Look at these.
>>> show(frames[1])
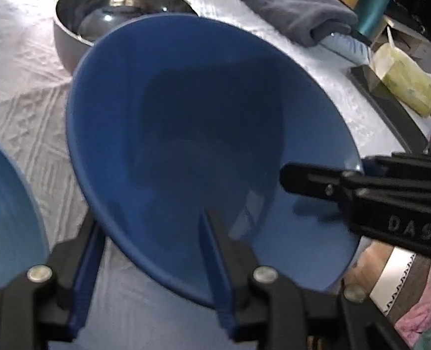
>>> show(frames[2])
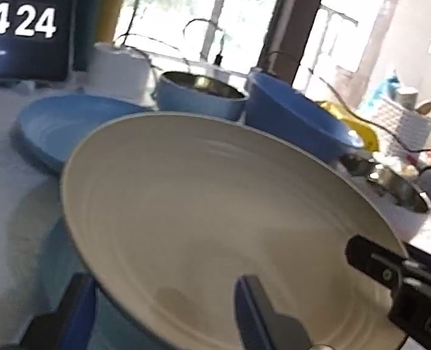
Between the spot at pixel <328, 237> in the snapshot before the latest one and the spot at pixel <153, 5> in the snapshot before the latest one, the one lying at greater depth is the spot at pixel <153, 5> in the snapshot before the latest one.
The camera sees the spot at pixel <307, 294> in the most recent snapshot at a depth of 0.181 meters.
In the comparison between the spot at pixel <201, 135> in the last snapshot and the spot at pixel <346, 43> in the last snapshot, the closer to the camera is the spot at pixel <201, 135> in the last snapshot.
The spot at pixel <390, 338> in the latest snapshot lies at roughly 0.142 meters from the camera.
